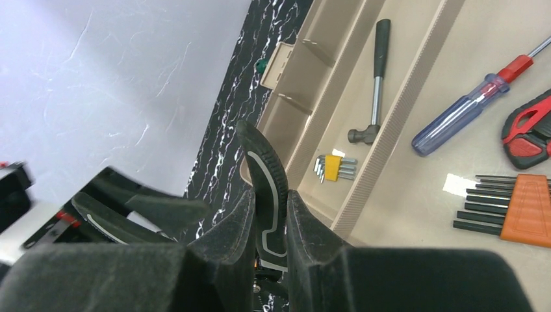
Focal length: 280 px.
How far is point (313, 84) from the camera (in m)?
0.511
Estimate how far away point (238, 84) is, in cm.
72.9
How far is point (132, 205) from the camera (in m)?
0.278
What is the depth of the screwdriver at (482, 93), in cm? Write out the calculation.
Physical size ≈ 1.6 cm
Edge pixels: (477, 86), (490, 102)
Apparent size = √((490 − 477)² + (102 − 86)²) = 21 px
Distance from the camera = focal length × physical size ÷ apparent size = 280 × 1.6 ÷ 21 = 21.3 cm
